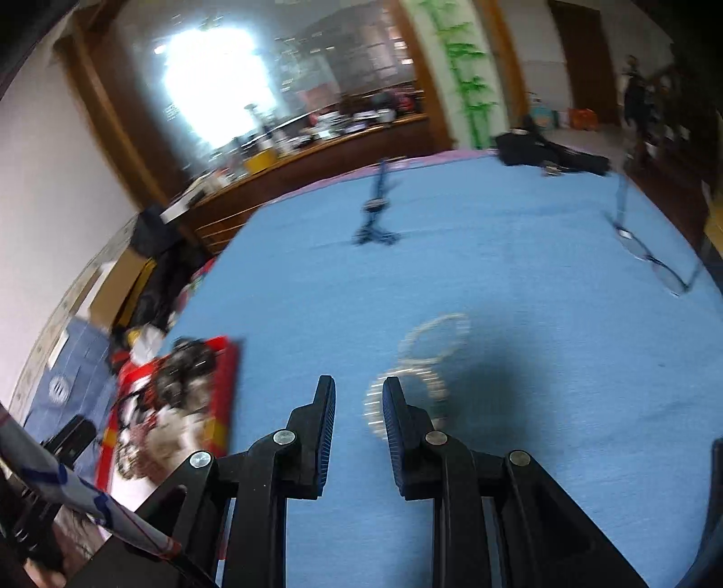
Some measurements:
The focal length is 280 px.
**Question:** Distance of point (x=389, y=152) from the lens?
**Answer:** 69.7 cm.

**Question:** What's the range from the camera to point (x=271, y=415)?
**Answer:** 25.7 cm.

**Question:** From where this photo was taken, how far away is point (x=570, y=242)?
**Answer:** 26.0 cm.

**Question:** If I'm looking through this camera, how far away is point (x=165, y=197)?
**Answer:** 103.2 cm.

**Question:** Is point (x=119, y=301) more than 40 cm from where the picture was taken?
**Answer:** Yes.

